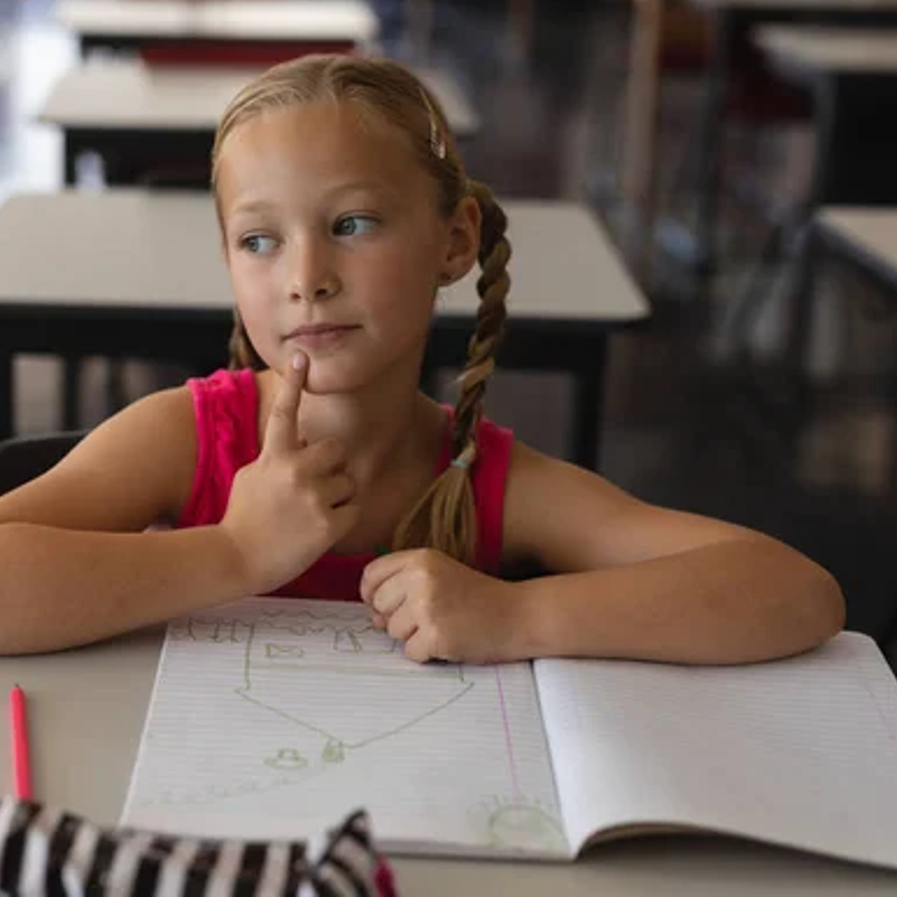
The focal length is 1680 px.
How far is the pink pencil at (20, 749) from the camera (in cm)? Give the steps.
Edge pixels: (16, 685), (24, 800)
Physical size across the view ≈ 6.3 cm
Apparent size = √((24 − 16)² + (800 − 685)²) = 115 px
Depth = focal length × physical size ÷ apparent size = 1680 × 6.3 ÷ 115 = 92.0 cm
